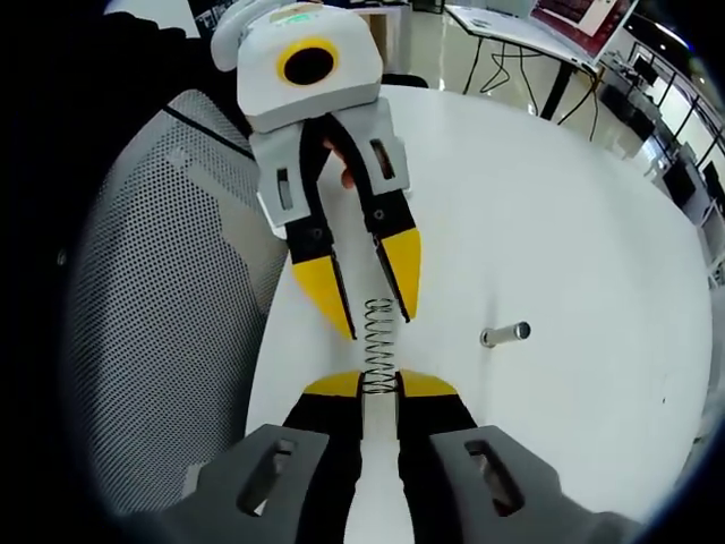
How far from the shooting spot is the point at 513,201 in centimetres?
22.6

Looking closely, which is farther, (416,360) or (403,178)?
(416,360)

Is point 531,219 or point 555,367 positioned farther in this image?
point 531,219

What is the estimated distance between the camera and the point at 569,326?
17.0 cm

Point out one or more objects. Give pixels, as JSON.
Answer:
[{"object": "spring", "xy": [378, 341]}]

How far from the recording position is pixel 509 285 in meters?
0.192

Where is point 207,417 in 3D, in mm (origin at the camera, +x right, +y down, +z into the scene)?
(-153, 141, 153)

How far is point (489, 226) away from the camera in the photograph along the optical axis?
0.708ft

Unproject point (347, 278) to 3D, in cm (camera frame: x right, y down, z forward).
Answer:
(-2.1, 0.9, 20.6)

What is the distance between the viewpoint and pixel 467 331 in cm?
18.1

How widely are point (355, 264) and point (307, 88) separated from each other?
5.85 inches

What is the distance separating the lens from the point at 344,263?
21.2 centimetres

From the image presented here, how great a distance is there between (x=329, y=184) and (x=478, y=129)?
0.739ft

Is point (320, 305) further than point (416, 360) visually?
No

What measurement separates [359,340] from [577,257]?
25.0 centimetres

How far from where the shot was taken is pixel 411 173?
0.246 metres

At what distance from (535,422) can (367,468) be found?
0.150 meters

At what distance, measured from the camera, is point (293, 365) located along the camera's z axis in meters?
0.181
